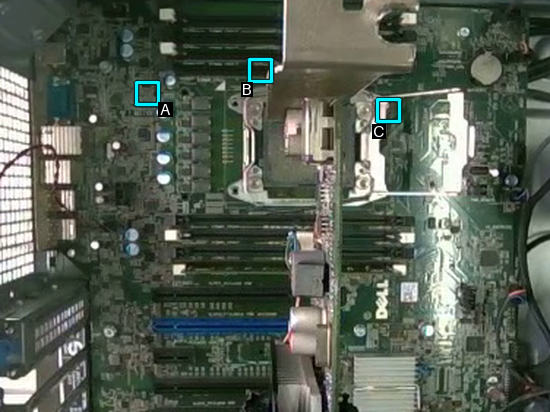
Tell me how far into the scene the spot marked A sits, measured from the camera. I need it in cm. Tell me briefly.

I'd estimate 36.9 cm.

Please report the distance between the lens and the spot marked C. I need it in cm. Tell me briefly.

36.8 cm.

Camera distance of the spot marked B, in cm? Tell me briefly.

I'd say 37.1 cm.

